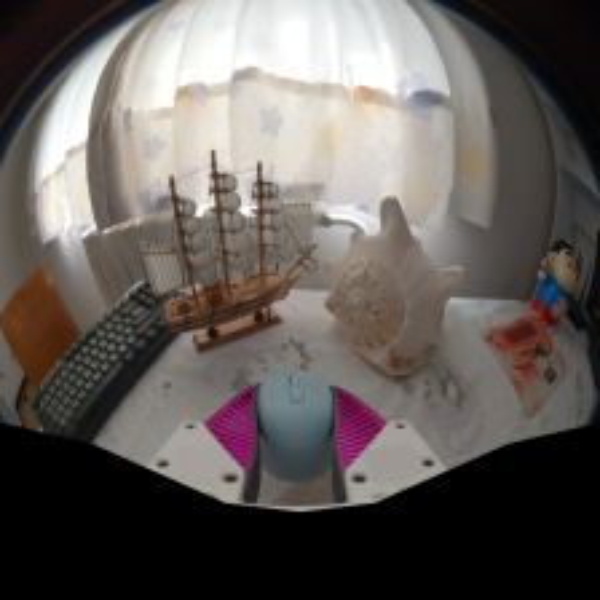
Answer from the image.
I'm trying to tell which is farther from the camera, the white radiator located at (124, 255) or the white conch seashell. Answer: The white radiator.
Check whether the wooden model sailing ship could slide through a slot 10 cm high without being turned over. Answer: No.
